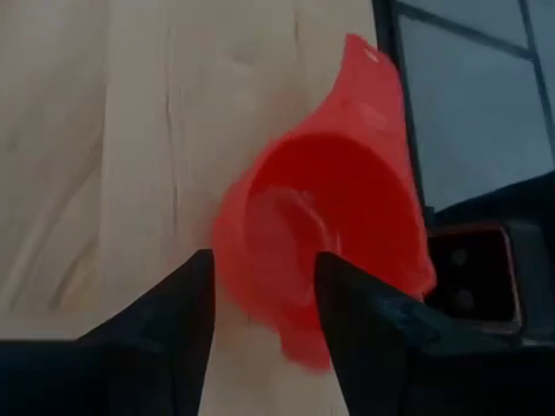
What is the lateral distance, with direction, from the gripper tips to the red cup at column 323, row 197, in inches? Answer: 1.0 in right
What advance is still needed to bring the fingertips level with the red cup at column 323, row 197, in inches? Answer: 2.4 in
